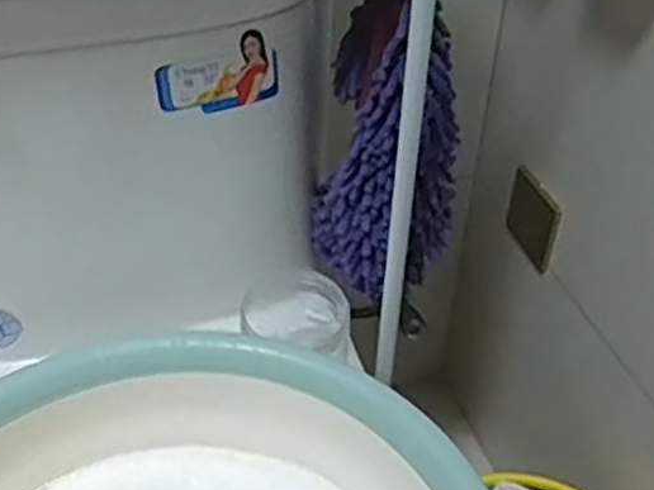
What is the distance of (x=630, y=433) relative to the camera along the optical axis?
0.872 metres

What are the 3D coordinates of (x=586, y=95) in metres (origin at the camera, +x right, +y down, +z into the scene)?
(0.262, -0.151, 0.837)

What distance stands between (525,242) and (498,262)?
78 mm

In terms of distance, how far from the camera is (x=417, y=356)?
1252 millimetres

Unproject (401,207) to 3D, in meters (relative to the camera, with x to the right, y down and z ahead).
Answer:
(0.061, -0.032, 0.691)

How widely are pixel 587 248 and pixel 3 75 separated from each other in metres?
0.584

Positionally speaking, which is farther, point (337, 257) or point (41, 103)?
point (337, 257)

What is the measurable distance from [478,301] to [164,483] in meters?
0.635

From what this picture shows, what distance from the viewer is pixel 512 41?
91.6 centimetres

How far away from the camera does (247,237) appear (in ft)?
2.778

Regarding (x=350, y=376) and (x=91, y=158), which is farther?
(x=91, y=158)

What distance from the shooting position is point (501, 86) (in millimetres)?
963

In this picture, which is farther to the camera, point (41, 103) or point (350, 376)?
point (41, 103)

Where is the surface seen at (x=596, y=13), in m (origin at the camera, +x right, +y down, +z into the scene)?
(0.255, -0.219, 0.779)

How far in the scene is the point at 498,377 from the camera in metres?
1.133

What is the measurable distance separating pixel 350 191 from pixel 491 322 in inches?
17.86

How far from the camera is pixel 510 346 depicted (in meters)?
1.085

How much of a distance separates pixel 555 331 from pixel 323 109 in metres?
0.364

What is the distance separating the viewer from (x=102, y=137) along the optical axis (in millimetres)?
722

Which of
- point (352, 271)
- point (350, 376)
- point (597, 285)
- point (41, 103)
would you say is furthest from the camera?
point (597, 285)

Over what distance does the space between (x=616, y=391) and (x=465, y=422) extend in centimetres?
38.4

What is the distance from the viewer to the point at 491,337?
3.679 ft

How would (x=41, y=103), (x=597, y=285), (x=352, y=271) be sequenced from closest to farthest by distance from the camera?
(x=41, y=103)
(x=352, y=271)
(x=597, y=285)
